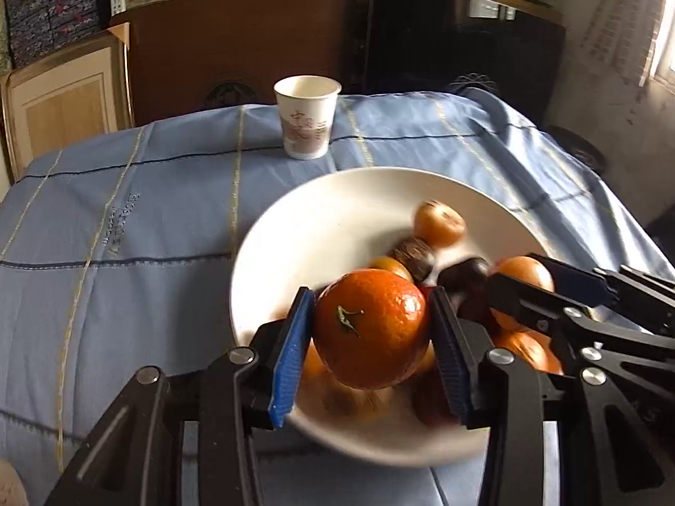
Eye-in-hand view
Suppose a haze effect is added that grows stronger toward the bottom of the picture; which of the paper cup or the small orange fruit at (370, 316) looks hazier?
the small orange fruit
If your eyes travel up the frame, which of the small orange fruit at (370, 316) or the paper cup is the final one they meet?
the paper cup
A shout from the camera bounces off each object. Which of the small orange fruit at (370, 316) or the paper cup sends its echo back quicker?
the small orange fruit
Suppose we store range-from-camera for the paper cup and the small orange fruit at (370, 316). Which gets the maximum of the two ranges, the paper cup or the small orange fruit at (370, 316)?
the paper cup
